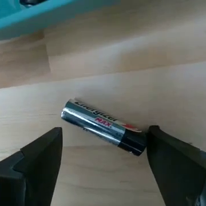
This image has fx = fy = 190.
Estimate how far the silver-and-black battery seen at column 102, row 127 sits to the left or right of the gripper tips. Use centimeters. left 0.2
